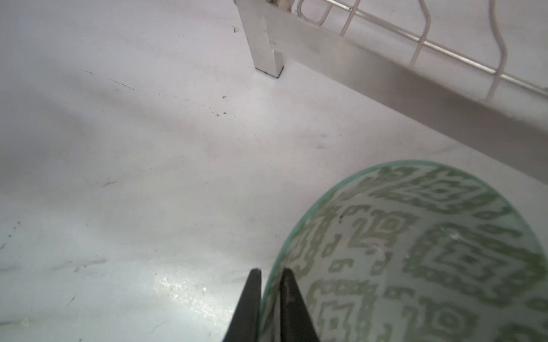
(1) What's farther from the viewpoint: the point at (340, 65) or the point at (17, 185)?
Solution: point at (17, 185)
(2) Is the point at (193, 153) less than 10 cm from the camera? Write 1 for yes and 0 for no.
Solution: 0
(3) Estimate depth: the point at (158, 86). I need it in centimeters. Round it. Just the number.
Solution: 16
